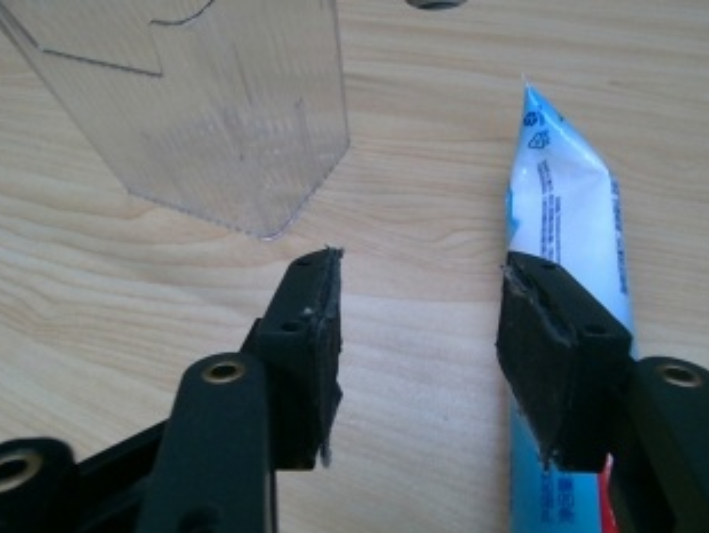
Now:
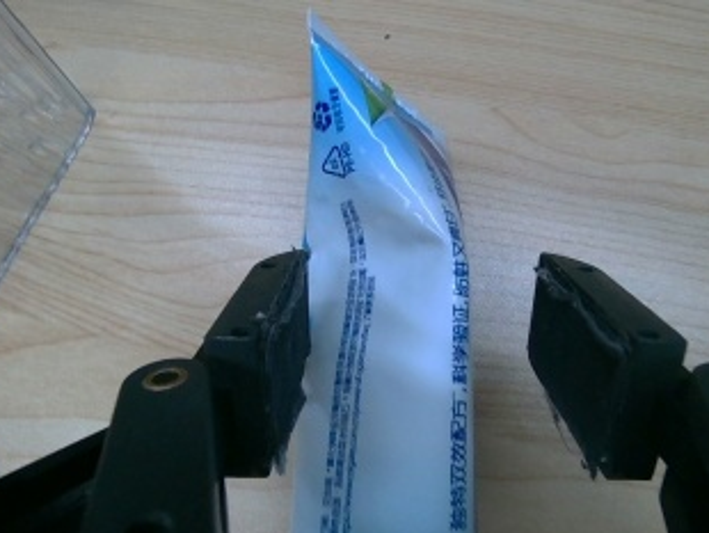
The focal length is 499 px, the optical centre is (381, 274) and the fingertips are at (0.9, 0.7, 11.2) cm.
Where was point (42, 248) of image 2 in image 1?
[319, 206]
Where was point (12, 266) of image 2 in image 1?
[301, 215]
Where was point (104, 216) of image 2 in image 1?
[358, 192]
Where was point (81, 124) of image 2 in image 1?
[343, 146]
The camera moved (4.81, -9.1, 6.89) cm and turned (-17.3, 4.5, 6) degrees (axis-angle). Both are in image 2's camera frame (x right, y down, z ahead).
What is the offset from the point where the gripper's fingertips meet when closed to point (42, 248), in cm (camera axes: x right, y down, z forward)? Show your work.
In image 1: (319, 206)
Lens distortion: small
Without the rotation = (319, 206) rotated by (17.3, -4.5, -6) degrees = (255, 49)
Shift in x = 255 - 42 = 213 px
Pixels from centre = 255 - 381 = -126 px
Depth = (focal length * move right - pixels from centre * move ahead) / shift = (499 * 4.81 - (-126) * 6.89) / 213 = (2400.19 - (-868.14)) / 213 = 3268.33 / 213 = 15.3 cm
Right of the camera = (x - centre x) * depth / focal length = (42 - 381) * 15.3 / 499 = -10.4 cm
Down from the camera = (y - centre y) * depth / focal length = (248 - 274) * 15.3 / 499 = -0.8 cm
Offset = (right, down, depth) - fingertips = (-10.4, -0.8, 15.3) - (0.9, 0.7, 11.2) = (-11.3, -1.5, 4.1) cm
Between the fingers? no
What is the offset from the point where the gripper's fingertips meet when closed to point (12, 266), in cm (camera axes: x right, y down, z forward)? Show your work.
In image 1: (301, 215)
Lens distortion: small
Without the rotation = (301, 215) rotated by (17.3, -4.5, -6) degrees = (236, 61)
Shift in x = 236 - 12 = 224 px
Pixels from centre = 236 - 381 = -145 px
Depth = (focal length * move right - pixels from centre * move ahead) / shift = (499 * 4.81 - (-145) * 6.89) / 224 = (2400.19 - (-999.05)) / 224 = 3399.24 / 224 = 15.2 cm
Right of the camera ~ -11.4 cm
Down from the camera ~ -0.2 cm
Offset = (right, down, depth) - fingertips = (-11.4, -0.2, 15.2) - (0.9, 0.7, 11.2) = (-12.3, -0.9, 4.0) cm
Between the fingers? no
